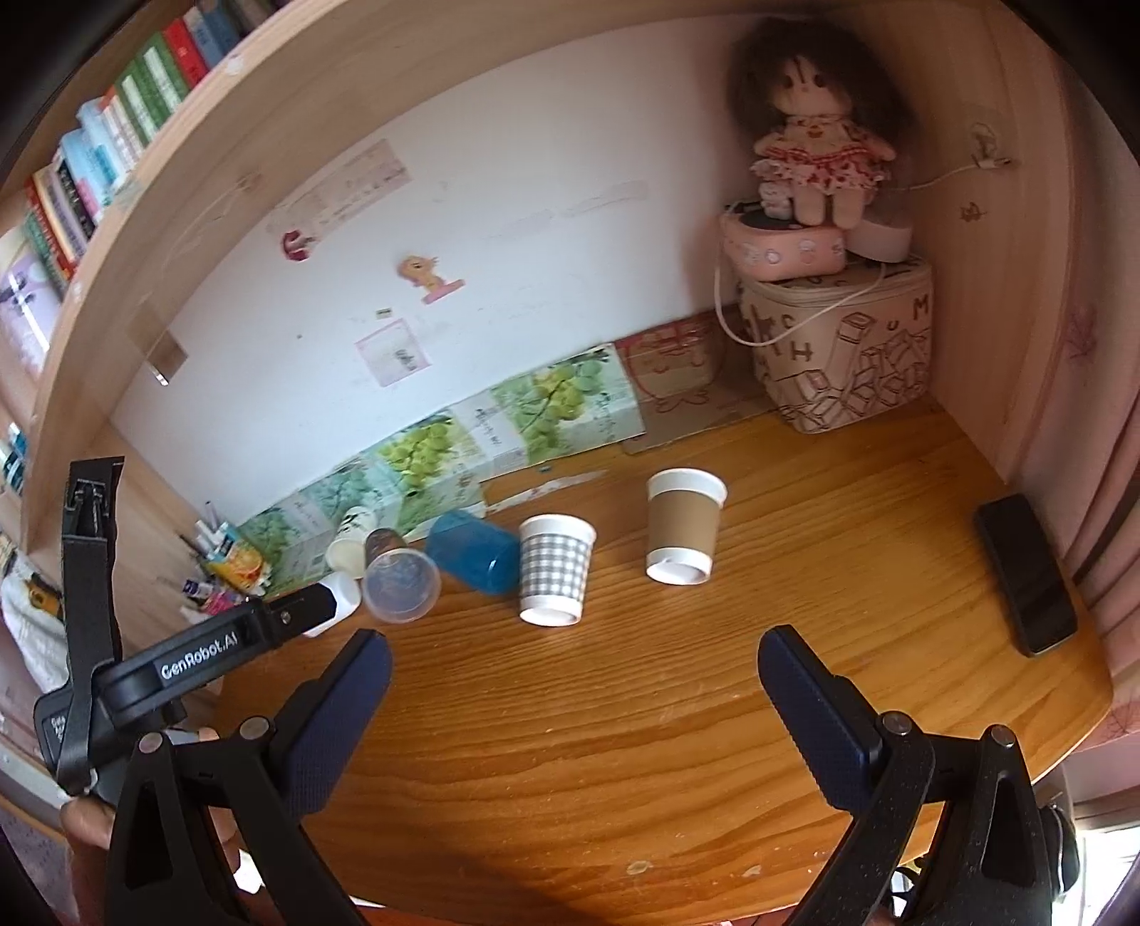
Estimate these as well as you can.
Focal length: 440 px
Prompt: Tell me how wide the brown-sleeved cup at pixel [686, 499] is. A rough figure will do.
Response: Something like 2 inches.

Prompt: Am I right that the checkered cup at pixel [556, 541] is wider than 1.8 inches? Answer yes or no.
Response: Yes

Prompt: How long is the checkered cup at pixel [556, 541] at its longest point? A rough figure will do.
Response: I make the checkered cup at pixel [556, 541] about 4 inches.

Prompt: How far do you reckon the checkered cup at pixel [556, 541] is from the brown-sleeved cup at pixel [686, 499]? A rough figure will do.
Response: roughly 5 inches

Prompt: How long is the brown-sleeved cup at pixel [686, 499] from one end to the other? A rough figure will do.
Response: That's around 4 inches.

